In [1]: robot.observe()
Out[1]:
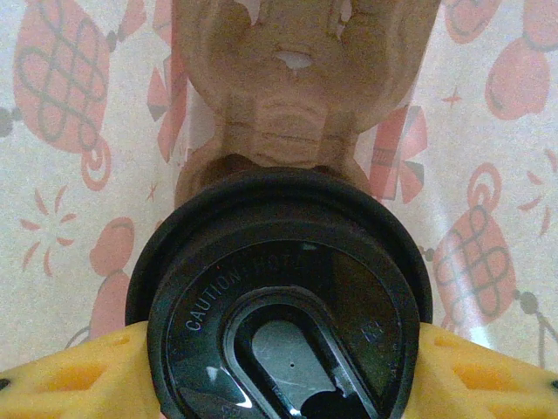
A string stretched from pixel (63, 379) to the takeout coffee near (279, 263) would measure 50 mm.
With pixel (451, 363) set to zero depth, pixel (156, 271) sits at 21 mm.
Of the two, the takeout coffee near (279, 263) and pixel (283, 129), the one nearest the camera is the takeout coffee near (279, 263).
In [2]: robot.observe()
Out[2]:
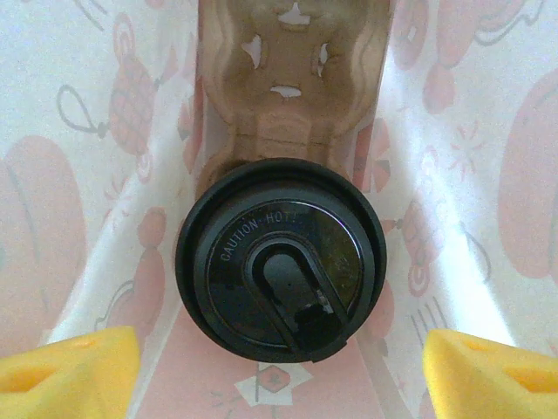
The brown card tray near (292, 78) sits 232 mm from the camera.
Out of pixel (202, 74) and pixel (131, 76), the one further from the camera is pixel (202, 74).
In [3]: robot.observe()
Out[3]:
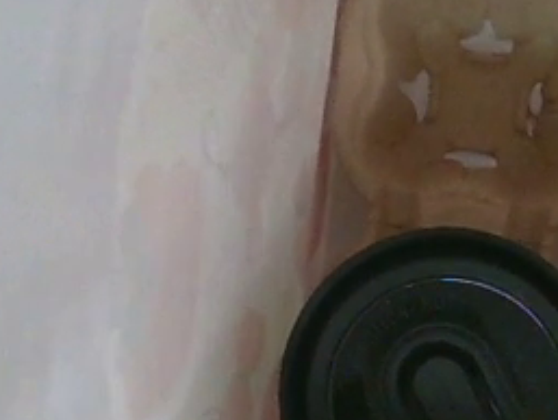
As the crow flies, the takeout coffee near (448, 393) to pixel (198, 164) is 83 mm.
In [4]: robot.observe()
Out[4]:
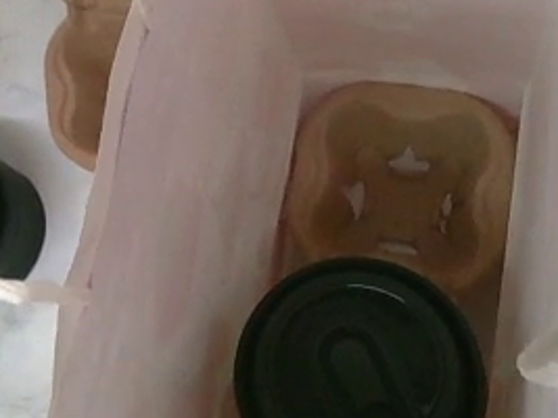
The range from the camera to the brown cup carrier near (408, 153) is 450 mm.
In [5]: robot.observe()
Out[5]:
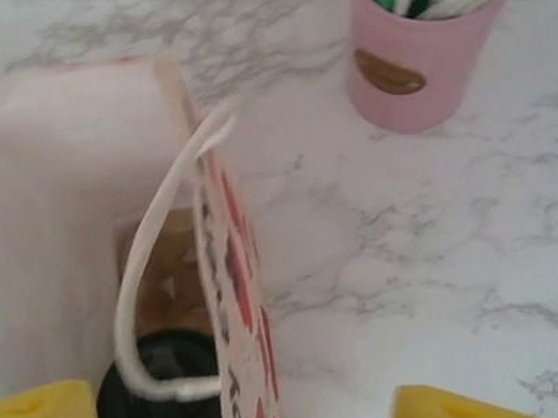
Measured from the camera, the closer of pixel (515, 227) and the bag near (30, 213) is the bag near (30, 213).
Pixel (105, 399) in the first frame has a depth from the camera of 63 mm.
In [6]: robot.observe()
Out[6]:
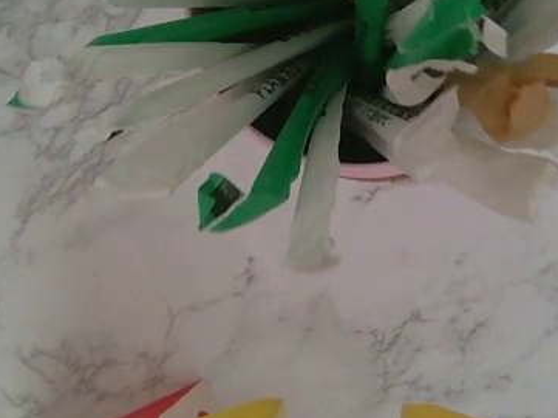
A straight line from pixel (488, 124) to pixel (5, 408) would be 347 mm long.
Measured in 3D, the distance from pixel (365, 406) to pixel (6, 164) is 241 mm.
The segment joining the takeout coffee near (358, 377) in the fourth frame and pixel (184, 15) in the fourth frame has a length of 138 mm.
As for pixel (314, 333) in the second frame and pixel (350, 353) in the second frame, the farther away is pixel (350, 353) in the second frame.
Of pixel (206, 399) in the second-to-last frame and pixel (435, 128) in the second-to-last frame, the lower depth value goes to pixel (206, 399) in the second-to-last frame.
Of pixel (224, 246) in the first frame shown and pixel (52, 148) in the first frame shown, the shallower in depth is pixel (224, 246) in the first frame shown.
